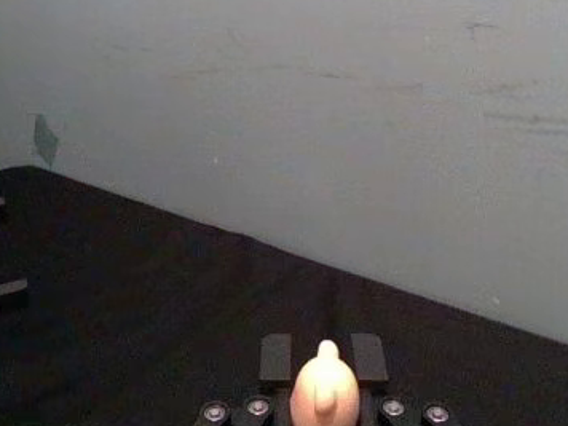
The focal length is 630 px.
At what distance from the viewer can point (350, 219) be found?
53.3cm

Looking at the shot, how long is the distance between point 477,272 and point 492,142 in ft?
0.35

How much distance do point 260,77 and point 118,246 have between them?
236 mm

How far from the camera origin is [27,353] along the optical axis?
0.51m

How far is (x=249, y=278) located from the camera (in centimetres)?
55.7

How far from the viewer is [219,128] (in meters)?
0.59

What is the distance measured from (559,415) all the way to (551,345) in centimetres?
6.2

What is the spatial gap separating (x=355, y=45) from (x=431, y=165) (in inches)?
4.10

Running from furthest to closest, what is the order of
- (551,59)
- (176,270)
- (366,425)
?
(176,270) → (551,59) → (366,425)

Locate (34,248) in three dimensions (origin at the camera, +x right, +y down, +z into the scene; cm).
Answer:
(-26.0, 3.6, 66.1)

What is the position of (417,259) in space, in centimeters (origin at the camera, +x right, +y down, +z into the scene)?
(10.6, 3.6, 50.6)

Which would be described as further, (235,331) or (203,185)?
(203,185)

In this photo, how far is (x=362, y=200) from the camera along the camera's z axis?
514mm

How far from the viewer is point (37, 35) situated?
0.73m

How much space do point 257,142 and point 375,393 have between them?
0.43m

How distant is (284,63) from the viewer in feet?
1.65

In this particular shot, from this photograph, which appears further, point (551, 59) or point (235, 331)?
point (235, 331)

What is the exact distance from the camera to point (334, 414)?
14.0cm

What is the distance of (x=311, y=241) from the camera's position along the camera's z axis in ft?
1.89

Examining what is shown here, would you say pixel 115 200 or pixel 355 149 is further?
pixel 115 200

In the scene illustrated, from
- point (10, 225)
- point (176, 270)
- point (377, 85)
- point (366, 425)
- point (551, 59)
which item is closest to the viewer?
point (366, 425)

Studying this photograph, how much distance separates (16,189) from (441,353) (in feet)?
1.96

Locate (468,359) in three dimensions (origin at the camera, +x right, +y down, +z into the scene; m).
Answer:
(0.125, 0.099, 0.434)
